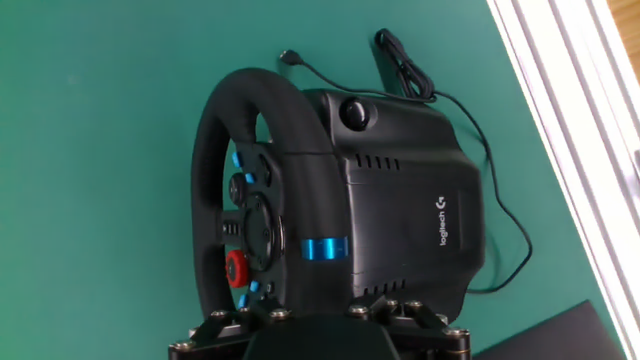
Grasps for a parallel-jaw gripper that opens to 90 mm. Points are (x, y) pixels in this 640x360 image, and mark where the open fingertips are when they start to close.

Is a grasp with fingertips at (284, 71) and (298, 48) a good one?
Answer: Yes

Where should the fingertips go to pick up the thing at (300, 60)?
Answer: [[288, 72], [301, 51]]

